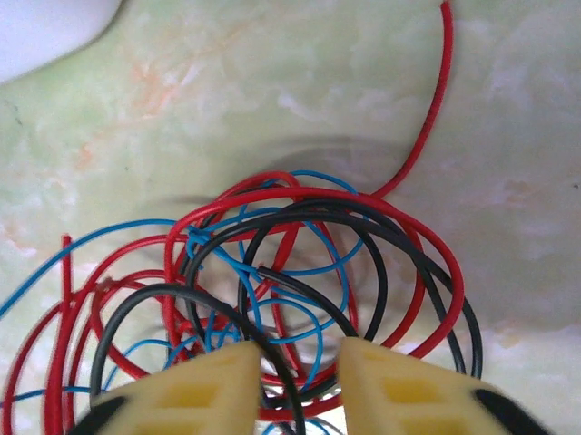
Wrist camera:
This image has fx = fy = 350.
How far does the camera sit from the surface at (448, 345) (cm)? The depth at the surface at (448, 345) is 12.9 centimetres.
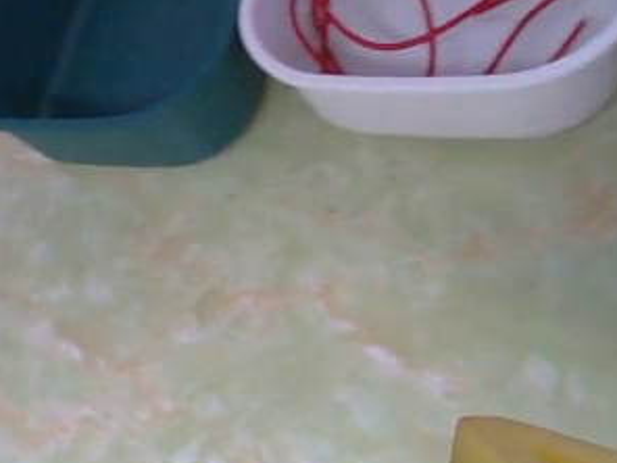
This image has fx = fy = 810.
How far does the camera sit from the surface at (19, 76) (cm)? The depth at the surface at (19, 76) is 44.2 centimetres.
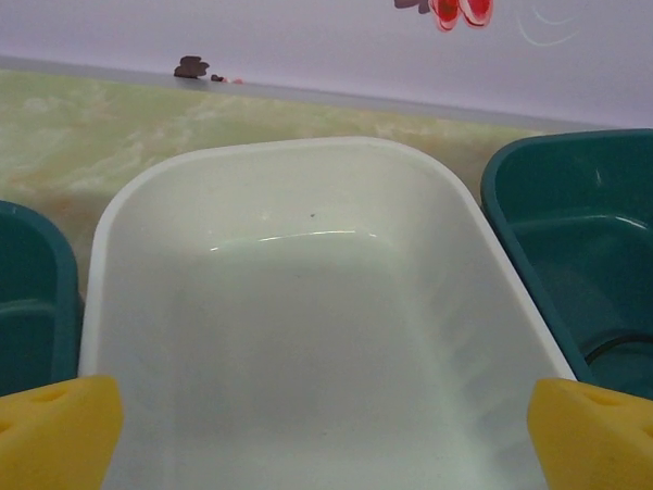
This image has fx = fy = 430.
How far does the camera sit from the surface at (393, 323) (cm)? The depth at the surface at (393, 323) is 22.4 centimetres.
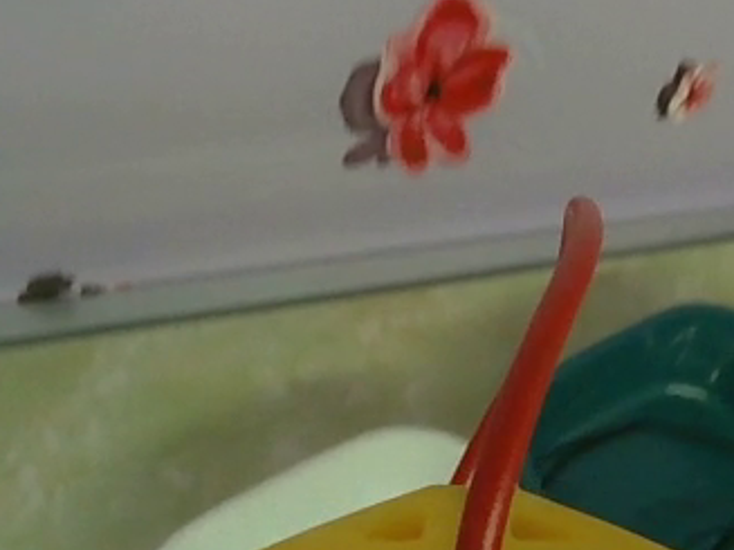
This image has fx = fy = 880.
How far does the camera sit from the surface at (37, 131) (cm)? The depth at the surface at (37, 131) is 41.1 centimetres.
